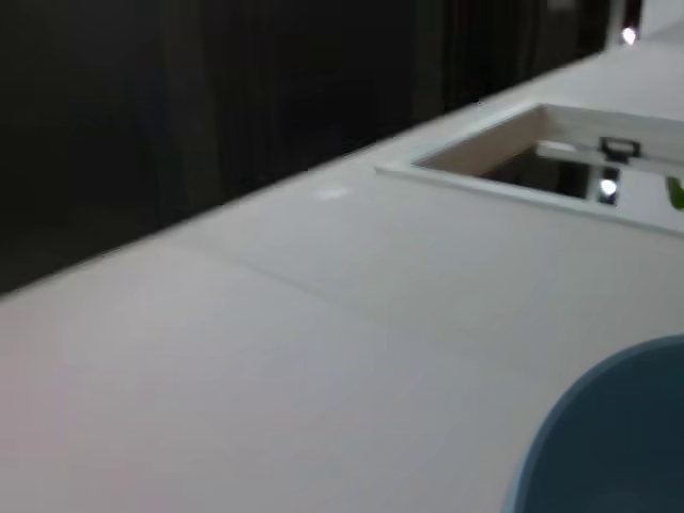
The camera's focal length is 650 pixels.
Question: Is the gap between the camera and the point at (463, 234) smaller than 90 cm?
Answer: No.

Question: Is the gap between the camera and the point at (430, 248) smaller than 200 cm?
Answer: Yes.

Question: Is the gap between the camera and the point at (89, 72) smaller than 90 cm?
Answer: No.

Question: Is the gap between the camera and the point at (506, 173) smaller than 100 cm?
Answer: No.

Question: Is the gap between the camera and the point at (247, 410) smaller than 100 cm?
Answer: Yes.

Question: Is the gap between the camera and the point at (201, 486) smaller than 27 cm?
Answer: No.

